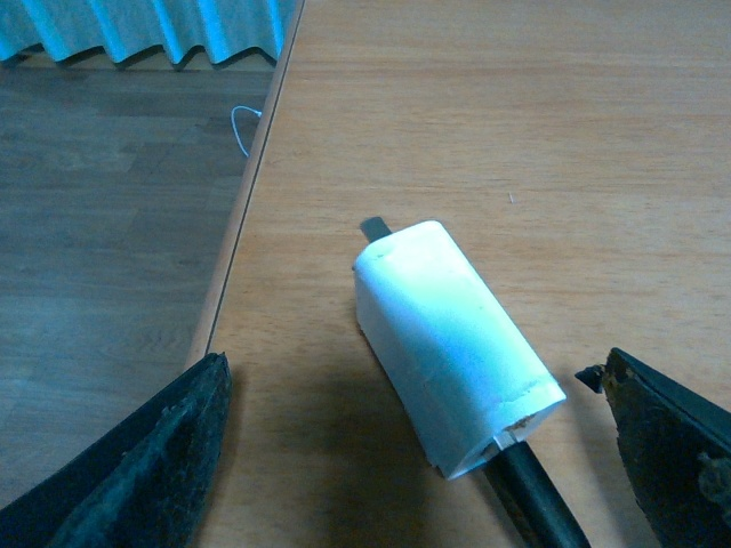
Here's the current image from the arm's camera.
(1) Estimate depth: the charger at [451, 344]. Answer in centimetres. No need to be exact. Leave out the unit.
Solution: 9
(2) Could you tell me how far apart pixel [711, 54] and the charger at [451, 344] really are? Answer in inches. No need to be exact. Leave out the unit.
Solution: 10
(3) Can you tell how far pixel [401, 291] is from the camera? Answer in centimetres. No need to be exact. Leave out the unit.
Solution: 10
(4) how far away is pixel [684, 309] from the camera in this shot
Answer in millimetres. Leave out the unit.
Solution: 133
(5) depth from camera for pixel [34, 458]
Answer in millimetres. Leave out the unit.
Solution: 600
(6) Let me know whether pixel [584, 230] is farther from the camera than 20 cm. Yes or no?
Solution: no
